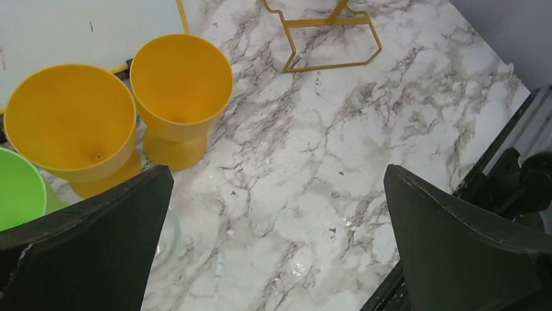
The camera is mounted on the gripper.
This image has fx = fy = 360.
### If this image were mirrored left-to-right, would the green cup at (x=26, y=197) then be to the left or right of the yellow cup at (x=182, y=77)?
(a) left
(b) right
(b) right

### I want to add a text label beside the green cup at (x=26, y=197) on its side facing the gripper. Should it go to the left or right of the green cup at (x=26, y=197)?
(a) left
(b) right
(b) right

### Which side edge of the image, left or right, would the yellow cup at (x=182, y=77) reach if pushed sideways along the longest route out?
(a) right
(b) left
(a) right

